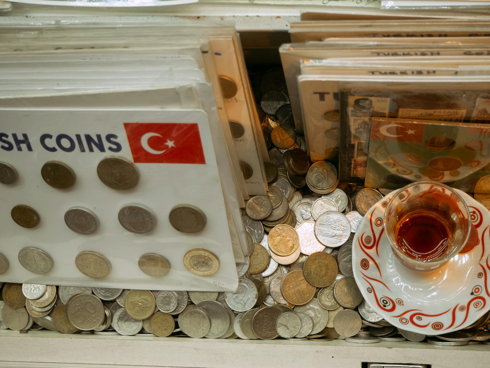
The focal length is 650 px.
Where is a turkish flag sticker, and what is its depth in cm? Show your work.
Position in the image: (165, 142)
Endpoints: (128, 138), (201, 147)
Size in pixels = √((201 - 128)² + (147 - 138)²) = 74 px
Actual size ≈ 4.5 cm
Distance from the camera = focal length × actual size / size in pixels = 650 × 4.5 / 74 = 39.5 cm
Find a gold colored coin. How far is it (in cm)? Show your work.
Position in the image: (92, 264)
Endpoints: (75, 257), (110, 271)
Size in pixels = √((110 - 75)² + (271 - 257)²) = 38 px
Actual size ≈ 2.7 cm
Distance from the camera = focal length × actual size / size in pixels = 650 × 2.7 / 38 = 46.2 cm
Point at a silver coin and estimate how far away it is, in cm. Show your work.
Position in the image: (215, 318)
Endpoints: (208, 300), (222, 335)
Size in pixels = √((222 - 208)² + (335 - 300)²) = 38 px
Actual size ≈ 2.7 cm
Distance from the camera = focal length × actual size / size in pixels = 650 × 2.7 / 38 = 46.2 cm
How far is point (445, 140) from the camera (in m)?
0.414
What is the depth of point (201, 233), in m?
0.437
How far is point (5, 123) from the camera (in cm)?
40.0
